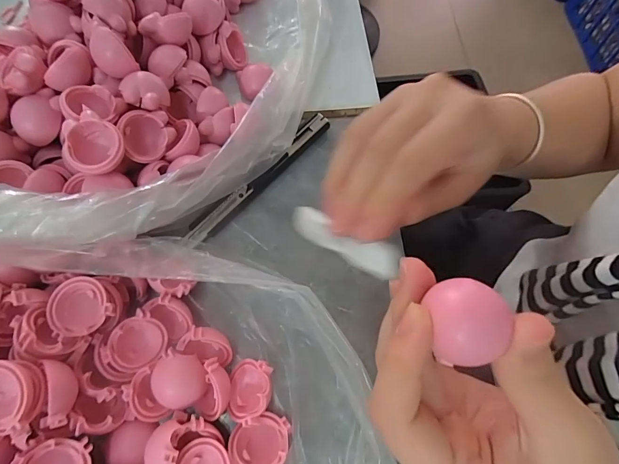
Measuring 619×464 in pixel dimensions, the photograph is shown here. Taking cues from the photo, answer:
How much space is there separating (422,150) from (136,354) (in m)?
0.180

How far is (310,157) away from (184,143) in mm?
90

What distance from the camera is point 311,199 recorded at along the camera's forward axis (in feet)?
0.812

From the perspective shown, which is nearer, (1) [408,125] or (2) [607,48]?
(1) [408,125]

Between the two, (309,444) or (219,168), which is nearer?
(309,444)

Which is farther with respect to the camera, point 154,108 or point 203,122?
point 203,122

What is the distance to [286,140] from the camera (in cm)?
24.9

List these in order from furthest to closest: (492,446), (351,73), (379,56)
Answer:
(379,56)
(351,73)
(492,446)

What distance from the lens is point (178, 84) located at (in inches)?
9.09

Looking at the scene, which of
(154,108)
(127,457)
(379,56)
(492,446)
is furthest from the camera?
(379,56)

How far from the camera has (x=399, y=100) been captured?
19.5cm

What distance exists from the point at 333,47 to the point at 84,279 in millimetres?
247

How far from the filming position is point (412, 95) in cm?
19.3

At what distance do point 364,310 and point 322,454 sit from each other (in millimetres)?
80

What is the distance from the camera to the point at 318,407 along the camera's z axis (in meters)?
0.199

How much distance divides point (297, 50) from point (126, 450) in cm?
28.2

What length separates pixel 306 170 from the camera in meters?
0.256

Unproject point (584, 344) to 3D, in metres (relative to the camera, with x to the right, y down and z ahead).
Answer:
(0.161, 0.066, 0.226)

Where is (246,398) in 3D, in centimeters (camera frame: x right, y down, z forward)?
(-3.4, 8.9, 19.0)

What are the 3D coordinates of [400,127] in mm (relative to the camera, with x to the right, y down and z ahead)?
(45, -52, 184)

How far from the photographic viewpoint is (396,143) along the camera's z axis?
0.178 meters

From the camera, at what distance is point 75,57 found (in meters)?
0.198

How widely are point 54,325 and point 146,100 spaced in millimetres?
130
